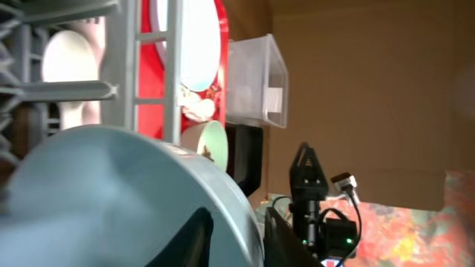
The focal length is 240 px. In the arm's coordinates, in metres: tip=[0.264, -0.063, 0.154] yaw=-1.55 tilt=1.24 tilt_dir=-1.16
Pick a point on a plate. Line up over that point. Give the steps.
Plate: at (111, 200)
Going straight down, the gripper lands at: (52, 186)
Offset right in the picture ≈ 0.023 m
Offset up in the picture ≈ -0.013 m
Picture right, in the arm's axes = (cos(yaw), sin(yaw)) = (cos(-1.55), sin(-1.55)) = (0.021, -1.000)
Picture up, in the arm's axes = (-sin(yaw), cos(yaw)) = (1.000, 0.021)
Move = offset right × picture right + offset up × picture up = 0.023 × (0.021, -1.000) + (-0.013) × (1.000, 0.021) = (-0.013, -0.023) m
Target = tip + move = (0.264, -0.063) + (-0.013, -0.023) = (0.251, -0.086) m
Length of the move = √((-0.013)² + (-0.023)²) = 0.026 m
Lined up already (within 0.02 m)? 0.026 ≥ 0.02, so no
